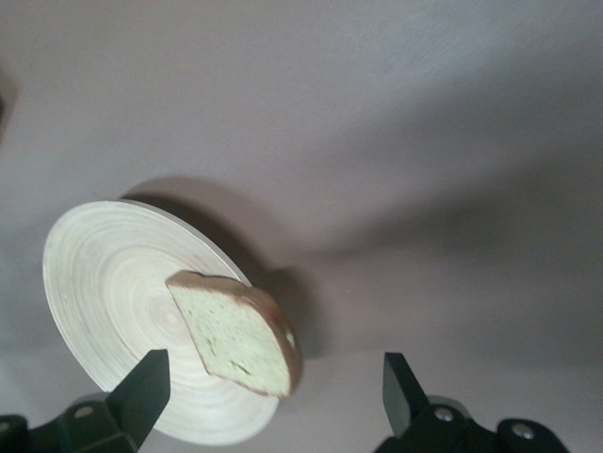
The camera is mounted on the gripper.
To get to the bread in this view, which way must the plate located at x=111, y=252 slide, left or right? Right.
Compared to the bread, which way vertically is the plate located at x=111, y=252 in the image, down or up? Up.
